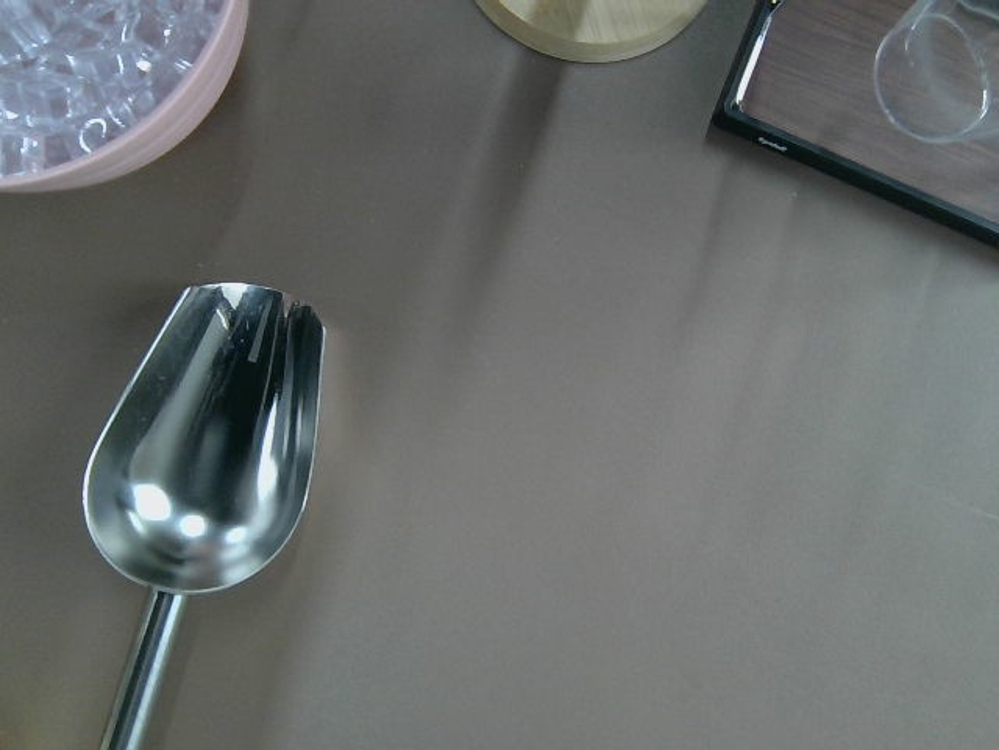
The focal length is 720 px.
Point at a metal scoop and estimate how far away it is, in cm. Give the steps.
Position in the image: (211, 453)
Endpoints: (87, 462), (268, 562)
Size in pixels = √((268 - 87)² + (562 - 462)²) = 207 px
Real size ≈ 9.0 cm
Distance from the camera = focal length · real size / size in pixels = 720 · 9.0 / 207 = 31.3 cm
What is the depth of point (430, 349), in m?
0.371
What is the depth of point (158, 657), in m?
0.313
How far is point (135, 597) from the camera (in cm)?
35.8
